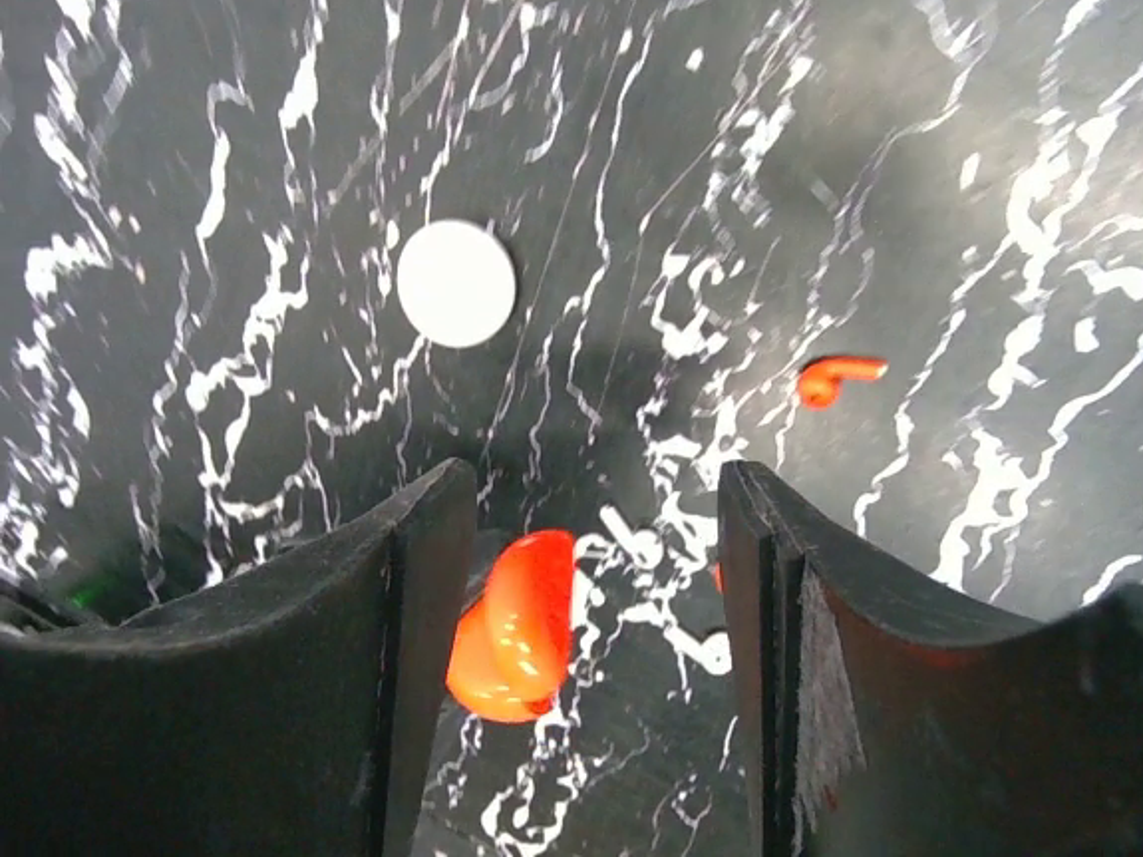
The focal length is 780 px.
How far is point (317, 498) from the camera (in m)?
0.390
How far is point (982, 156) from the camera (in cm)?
26.0
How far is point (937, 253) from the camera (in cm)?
27.3
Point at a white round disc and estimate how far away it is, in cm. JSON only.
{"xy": [458, 279], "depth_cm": 31.5}
